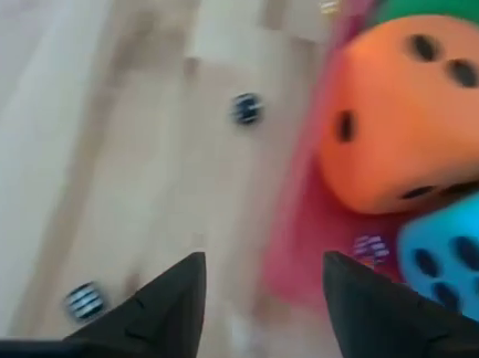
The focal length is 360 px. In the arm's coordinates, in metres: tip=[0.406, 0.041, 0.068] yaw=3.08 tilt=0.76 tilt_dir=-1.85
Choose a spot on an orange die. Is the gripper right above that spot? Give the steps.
Orange die: pixel (426, 105)
Going straight down, the gripper lands at: (223, 299)
Offset right in the picture: about 0.073 m
Offset up in the picture: about 0.073 m
Picture right, in the arm's axes = (cos(yaw), sin(yaw)) = (cos(3.08), sin(3.08)) = (-0.998, 0.062)
Picture up, in the arm's axes = (-sin(yaw), cos(yaw)) = (-0.062, -0.998)
Move = offset right * picture right + offset up * picture up = 0.073 * (-0.998, 0.062) + 0.073 * (-0.062, -0.998) = (-0.077, -0.068) m
New position = tip + move = (0.406, 0.041) + (-0.077, -0.068) = (0.329, -0.027) m
Distance to move = sqrt((-0.077)^2 + (-0.068)^2) = 0.103 m
Lined up (within 0.02 m)? 0.103 >= 0.02, so no
